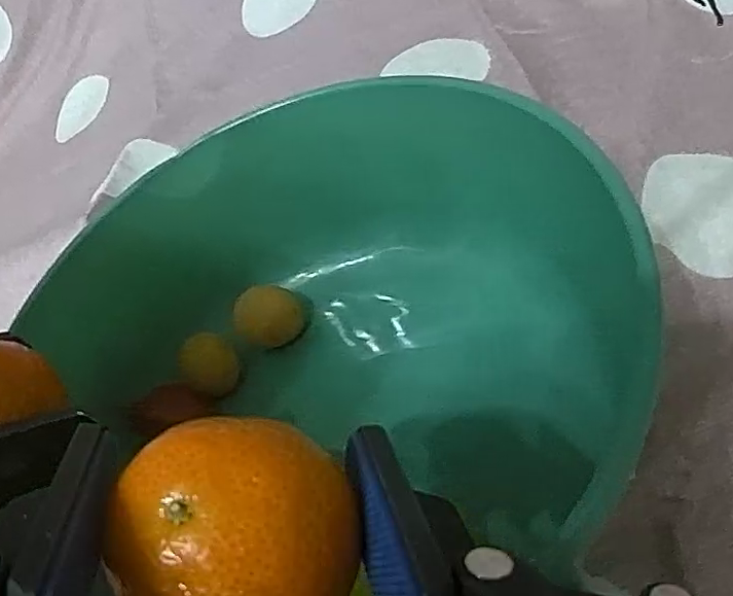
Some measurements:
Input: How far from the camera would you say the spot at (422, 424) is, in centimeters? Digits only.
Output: 21.1
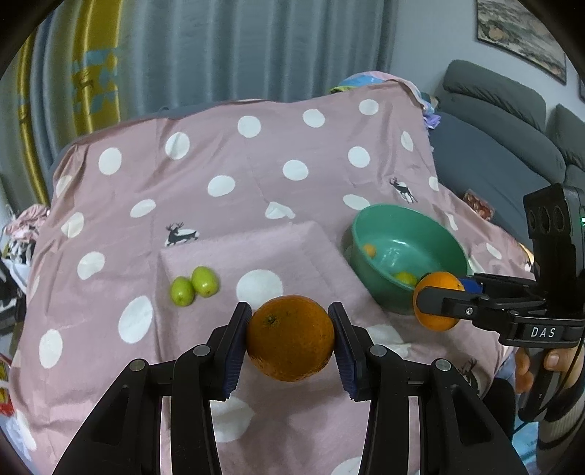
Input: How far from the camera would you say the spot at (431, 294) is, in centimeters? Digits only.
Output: 12.6
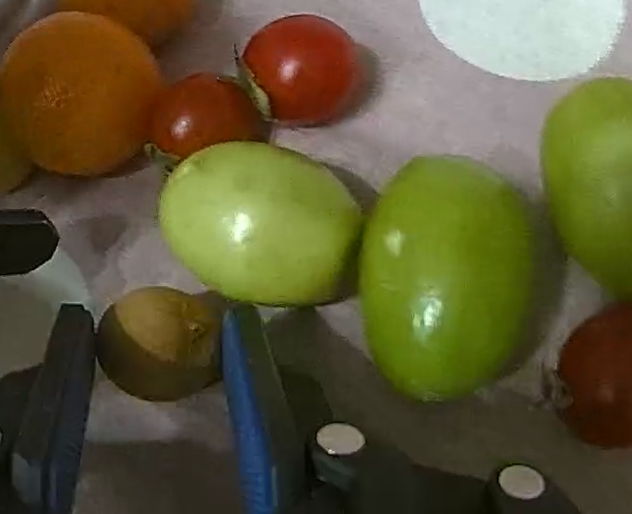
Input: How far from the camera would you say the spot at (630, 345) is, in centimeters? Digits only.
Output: 10.5
